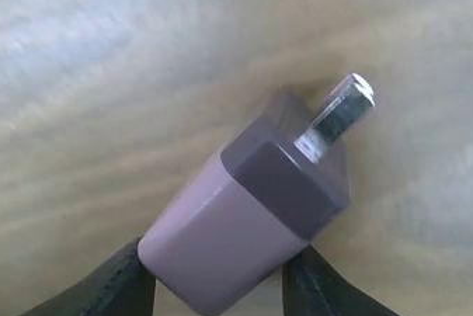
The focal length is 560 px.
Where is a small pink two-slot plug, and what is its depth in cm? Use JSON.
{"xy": [264, 195], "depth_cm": 11.4}
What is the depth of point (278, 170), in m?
0.112
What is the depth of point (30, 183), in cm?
16.6
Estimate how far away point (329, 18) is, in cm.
14.1
